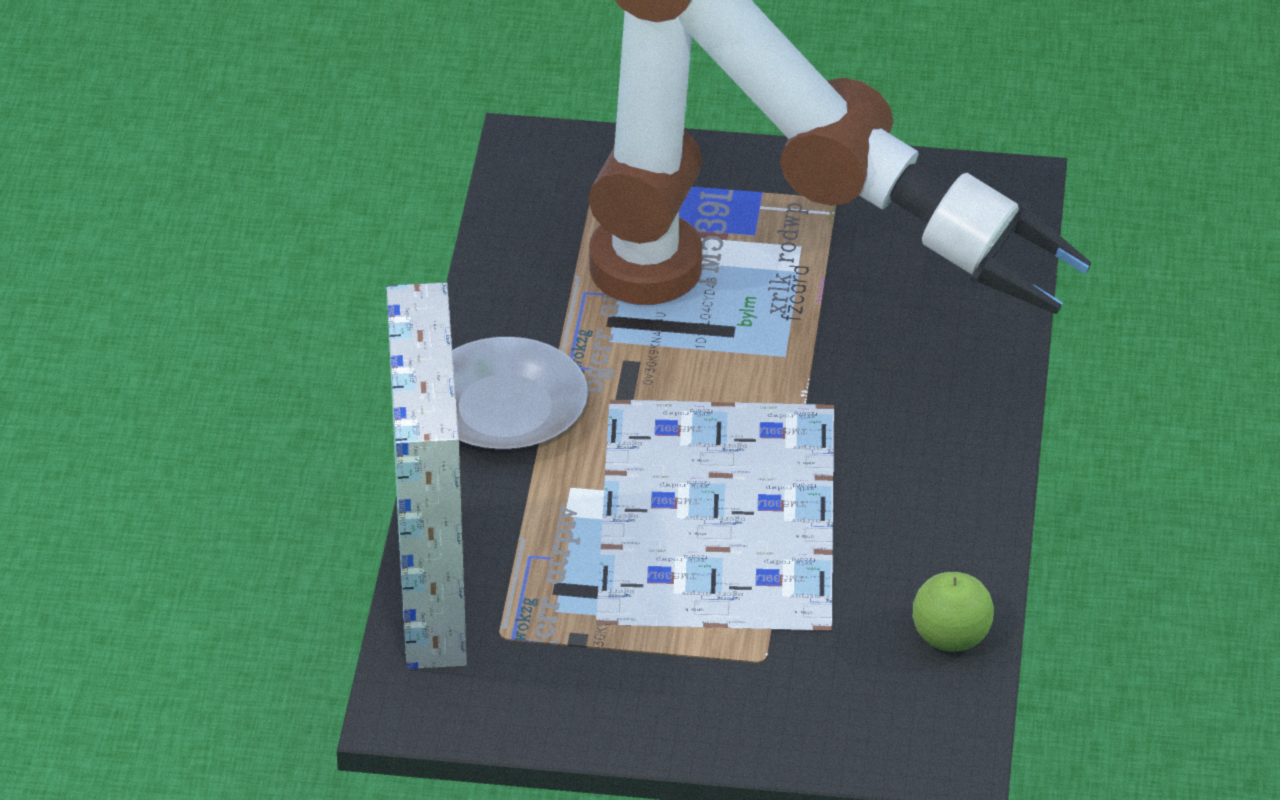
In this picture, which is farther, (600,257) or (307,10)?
(307,10)

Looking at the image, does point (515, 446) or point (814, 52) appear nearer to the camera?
point (515, 446)

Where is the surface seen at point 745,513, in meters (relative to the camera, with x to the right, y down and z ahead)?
(0.096, 0.104, 4.426)

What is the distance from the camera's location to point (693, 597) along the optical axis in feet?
14.258

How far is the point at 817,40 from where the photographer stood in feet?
21.176

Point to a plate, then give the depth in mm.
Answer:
(515, 392), 4542 mm

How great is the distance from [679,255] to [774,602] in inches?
17.51

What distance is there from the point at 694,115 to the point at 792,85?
1.869 m

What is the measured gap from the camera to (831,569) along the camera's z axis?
4.372 meters

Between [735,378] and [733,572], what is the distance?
10.26 inches

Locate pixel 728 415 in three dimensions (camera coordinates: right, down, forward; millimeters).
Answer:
(83, 14, 4523)

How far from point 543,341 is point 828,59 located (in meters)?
1.895

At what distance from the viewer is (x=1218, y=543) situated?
5.745m

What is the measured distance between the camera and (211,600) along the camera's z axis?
5.676m

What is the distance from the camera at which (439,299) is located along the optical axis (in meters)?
4.232

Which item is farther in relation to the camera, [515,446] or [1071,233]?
[1071,233]

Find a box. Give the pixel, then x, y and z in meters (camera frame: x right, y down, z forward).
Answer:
(427, 475), at (-0.181, 0.064, 4.126)

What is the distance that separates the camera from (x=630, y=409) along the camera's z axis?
4530 millimetres

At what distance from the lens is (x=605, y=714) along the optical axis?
167.00 inches
